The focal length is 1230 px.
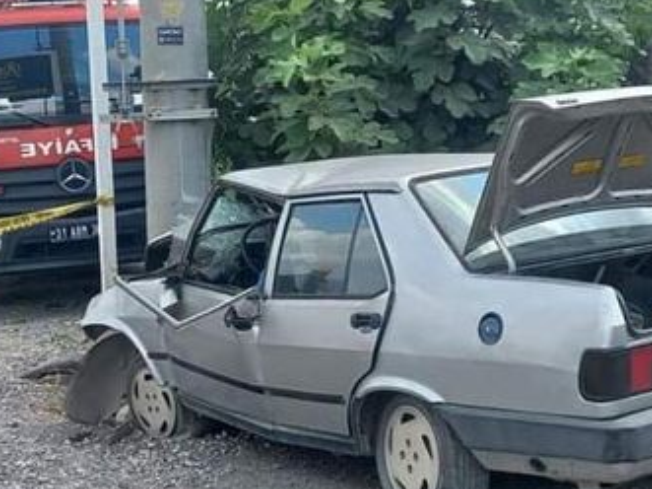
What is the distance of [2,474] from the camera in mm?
5969

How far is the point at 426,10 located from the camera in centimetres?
849

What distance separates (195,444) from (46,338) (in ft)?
11.8

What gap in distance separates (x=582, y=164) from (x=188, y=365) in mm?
2202

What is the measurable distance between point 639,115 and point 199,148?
3.99m

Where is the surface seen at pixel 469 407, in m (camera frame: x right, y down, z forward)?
(0.52, 0.59, 4.47)

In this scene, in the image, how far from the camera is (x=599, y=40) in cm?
895

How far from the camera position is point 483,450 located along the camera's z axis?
14.7ft

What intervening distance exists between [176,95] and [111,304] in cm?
208

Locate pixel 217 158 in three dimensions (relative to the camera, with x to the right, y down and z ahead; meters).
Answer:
(-0.84, -0.66, 9.47)

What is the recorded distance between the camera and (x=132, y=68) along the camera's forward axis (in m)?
10.2

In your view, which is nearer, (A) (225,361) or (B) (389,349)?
(B) (389,349)

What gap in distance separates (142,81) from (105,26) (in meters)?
2.17

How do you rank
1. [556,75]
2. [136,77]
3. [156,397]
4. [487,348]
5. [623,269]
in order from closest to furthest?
[487,348] → [623,269] → [156,397] → [556,75] → [136,77]

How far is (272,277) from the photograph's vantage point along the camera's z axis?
542 cm

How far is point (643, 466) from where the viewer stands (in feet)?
13.6

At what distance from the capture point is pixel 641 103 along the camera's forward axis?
4.54 m

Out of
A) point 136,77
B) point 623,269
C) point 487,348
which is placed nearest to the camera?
point 487,348

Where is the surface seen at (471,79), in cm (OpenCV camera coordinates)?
(102, -115, 869)

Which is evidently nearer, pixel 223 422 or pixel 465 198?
pixel 465 198

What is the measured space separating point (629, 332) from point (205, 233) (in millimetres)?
2627

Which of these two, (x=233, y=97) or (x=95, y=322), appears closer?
(x=95, y=322)

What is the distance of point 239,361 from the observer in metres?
5.54
